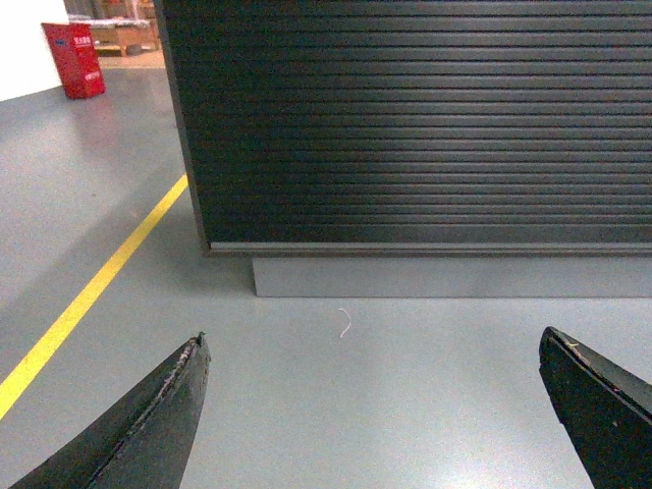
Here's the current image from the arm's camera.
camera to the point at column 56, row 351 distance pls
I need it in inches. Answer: 34.1 in
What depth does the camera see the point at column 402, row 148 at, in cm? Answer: 78.2 cm
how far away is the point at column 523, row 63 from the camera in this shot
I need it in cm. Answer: 70.7 cm
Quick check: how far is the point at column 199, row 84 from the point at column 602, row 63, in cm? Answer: 71.1 cm
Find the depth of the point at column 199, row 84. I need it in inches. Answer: 28.6 in
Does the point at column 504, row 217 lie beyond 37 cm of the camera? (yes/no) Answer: yes
